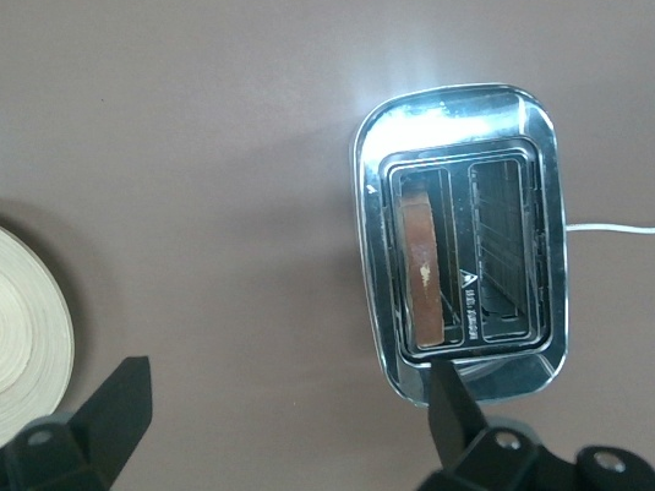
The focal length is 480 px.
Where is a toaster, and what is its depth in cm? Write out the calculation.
Position in the image: (460, 107)
Endpoints: (444, 87), (485, 400)
Apparent size = sqrt((485 - 444)^2 + (400 - 87)^2) = 316 px
True size: about 24.8 cm
Depth = focal length * true size / apparent size = 480 * 24.8 / 316 = 37.7 cm
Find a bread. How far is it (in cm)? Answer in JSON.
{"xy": [421, 268], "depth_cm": 32.0}
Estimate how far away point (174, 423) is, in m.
0.58
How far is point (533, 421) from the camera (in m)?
0.57
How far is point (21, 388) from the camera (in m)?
0.56
